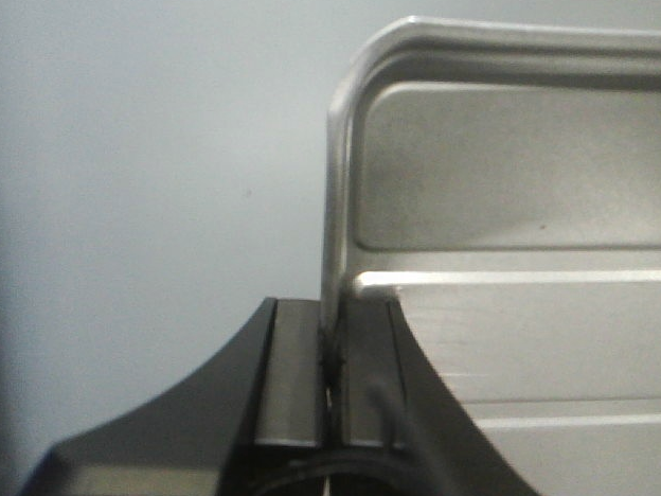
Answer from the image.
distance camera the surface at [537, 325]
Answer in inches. 6.6 inches
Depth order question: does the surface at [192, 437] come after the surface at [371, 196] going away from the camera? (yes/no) no
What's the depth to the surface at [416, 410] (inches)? 3.1 inches
